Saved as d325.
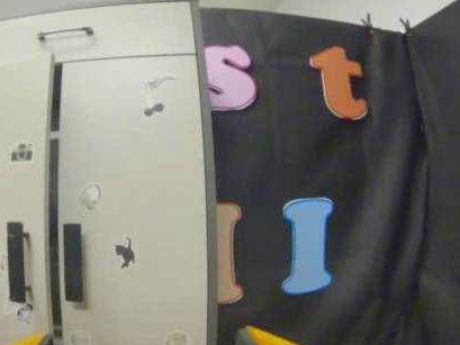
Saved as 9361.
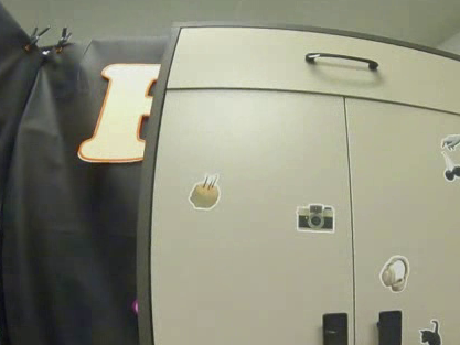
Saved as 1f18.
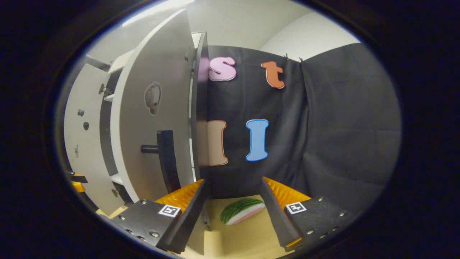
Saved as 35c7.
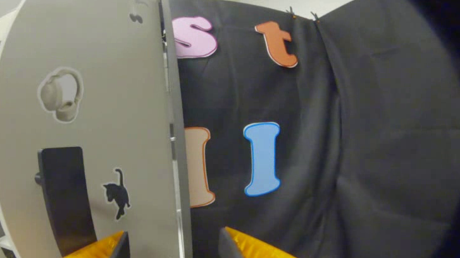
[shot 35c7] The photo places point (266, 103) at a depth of 77.9cm.
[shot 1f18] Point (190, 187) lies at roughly 11.6cm from the camera.
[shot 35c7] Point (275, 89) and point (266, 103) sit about 8.7cm from each other.
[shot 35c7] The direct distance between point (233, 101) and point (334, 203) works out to 73.8cm.
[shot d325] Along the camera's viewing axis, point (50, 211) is 54.3cm out.
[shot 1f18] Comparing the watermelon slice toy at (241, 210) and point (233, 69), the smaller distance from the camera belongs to the watermelon slice toy at (241, 210).
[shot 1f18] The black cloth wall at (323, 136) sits 62.9cm from the camera.
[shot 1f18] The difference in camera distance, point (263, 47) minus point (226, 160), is 88.4cm.
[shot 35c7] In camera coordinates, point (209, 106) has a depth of 70.0cm.
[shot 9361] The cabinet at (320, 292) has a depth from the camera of 36.7cm.
